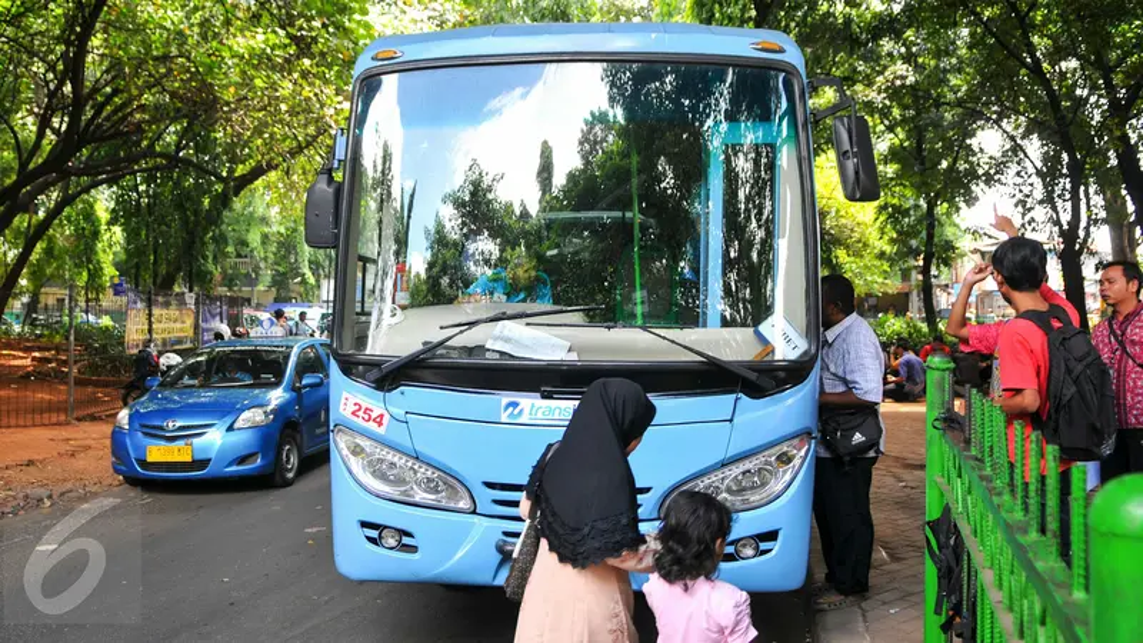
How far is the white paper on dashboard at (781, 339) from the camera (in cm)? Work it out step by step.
Endpoints: (766, 318), (798, 358)
Physical size ~ 23.8 cm
Size in pixels = sqrt((798 - 766)**2 + (358 - 318)**2) = 51 px
Focal length ~ 980 px
Depth = focal length * physical size / size in pixels = 980 * 23.8 / 51 = 457.3 cm
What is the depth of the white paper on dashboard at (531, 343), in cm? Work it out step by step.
Endpoints: (491, 333), (577, 358)
Physical size ~ 41.4 cm
Size in pixels = sqrt((577 - 491)**2 + (358 - 333)**2) = 90 px
Depth = focal length * physical size / size in pixels = 980 * 41.4 / 90 = 450.8 cm
